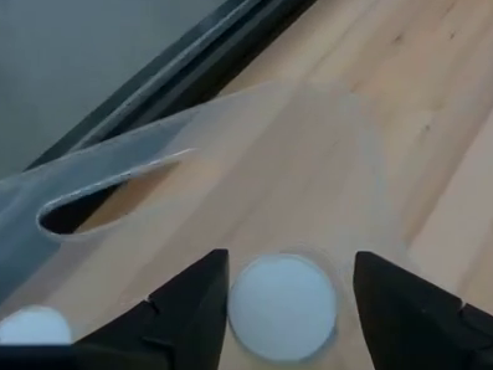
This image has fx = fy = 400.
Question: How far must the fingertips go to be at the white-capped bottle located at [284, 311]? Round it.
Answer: 2 cm

